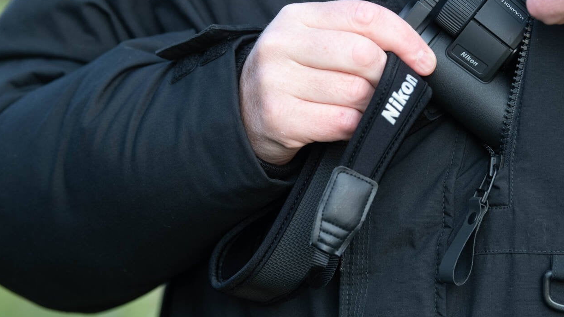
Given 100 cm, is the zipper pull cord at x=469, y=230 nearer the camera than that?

Yes.

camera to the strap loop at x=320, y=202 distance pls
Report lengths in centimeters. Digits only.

66.5

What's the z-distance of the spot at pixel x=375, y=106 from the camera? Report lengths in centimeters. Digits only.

69.2

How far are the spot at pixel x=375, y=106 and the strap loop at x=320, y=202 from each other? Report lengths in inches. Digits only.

3.0

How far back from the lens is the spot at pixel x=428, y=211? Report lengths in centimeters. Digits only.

72.8

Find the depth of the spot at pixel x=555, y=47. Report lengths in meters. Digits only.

0.703

